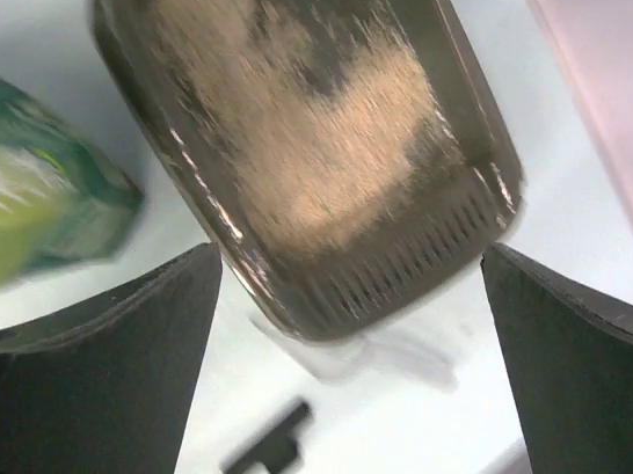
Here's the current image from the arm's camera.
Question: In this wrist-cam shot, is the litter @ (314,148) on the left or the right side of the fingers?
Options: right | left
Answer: left

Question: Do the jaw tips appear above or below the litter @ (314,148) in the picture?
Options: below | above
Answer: below

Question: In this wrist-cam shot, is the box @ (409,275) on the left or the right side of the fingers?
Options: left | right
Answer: right

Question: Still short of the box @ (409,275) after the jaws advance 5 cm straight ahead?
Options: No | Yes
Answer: Yes

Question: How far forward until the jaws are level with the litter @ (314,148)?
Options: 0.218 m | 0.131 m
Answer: 0.218 m

